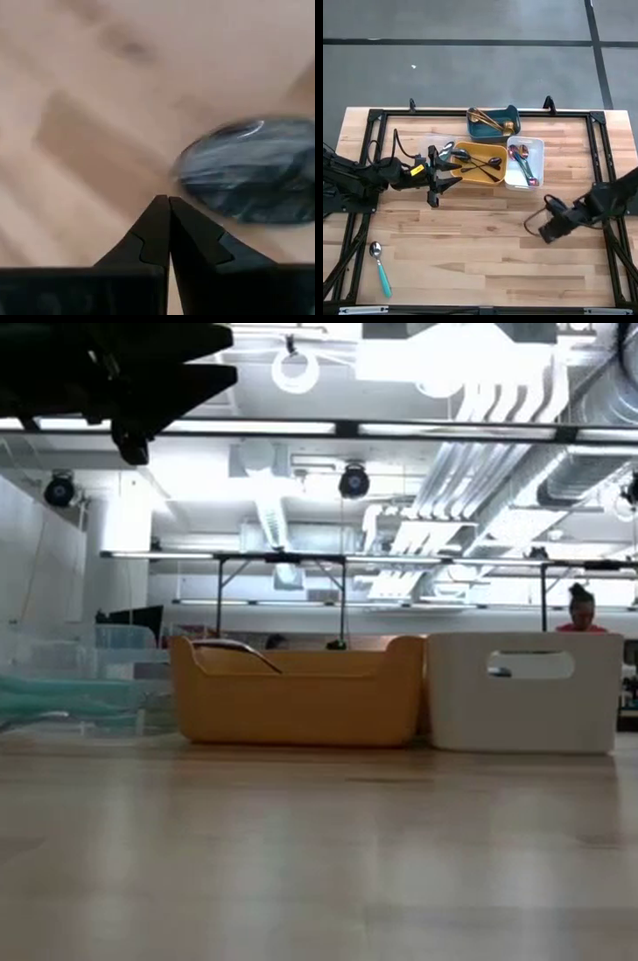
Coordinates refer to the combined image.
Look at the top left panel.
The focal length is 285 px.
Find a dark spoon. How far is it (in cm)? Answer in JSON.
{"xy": [270, 171], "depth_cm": 11.4}
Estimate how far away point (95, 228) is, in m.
0.174
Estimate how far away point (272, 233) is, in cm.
12.8
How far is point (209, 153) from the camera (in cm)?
12.4
